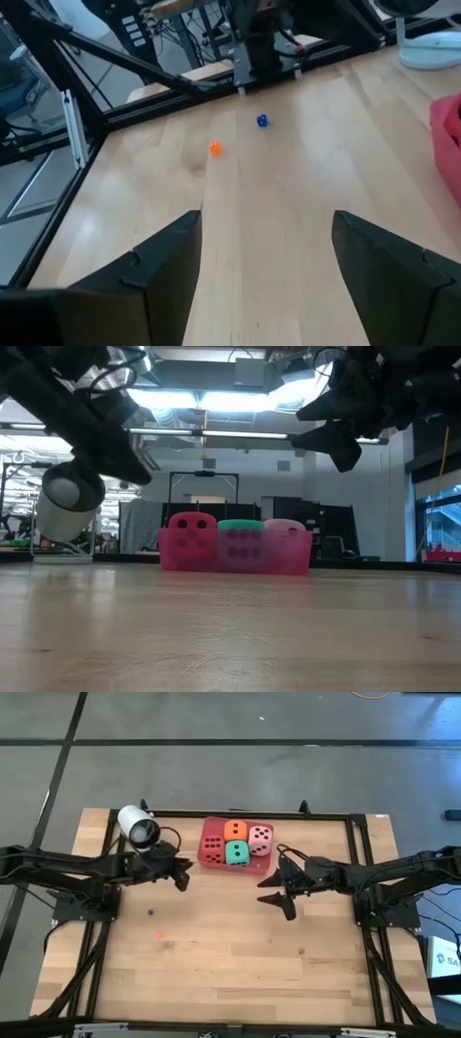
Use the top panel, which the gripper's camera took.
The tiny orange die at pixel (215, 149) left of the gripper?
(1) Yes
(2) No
1

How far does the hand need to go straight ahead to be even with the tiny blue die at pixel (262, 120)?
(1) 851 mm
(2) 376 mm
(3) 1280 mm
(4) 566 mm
2

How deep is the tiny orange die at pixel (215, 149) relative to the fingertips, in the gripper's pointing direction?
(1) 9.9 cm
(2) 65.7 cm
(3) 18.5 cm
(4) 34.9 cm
4

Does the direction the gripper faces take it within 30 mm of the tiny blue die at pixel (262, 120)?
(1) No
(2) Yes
1

